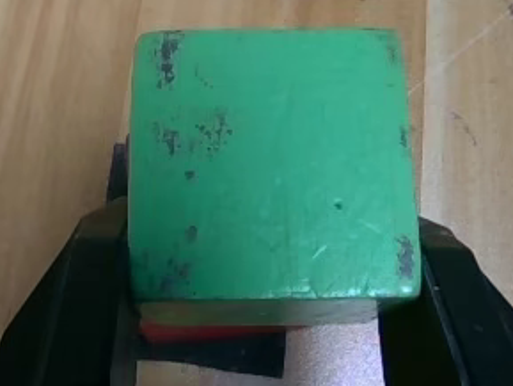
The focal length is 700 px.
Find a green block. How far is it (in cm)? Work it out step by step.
Position in the image: (274, 212)
Edges: (130, 177), (412, 177)
Apparent size = 412 - 130 = 282 px
Physical size ~ 3.8 cm
Distance from the camera = focal length * physical size / apparent size = 700 * 3.8 / 282 = 9.4 cm
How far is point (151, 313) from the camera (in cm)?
10.4
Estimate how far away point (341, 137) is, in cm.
9.6
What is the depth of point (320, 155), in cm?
9.6
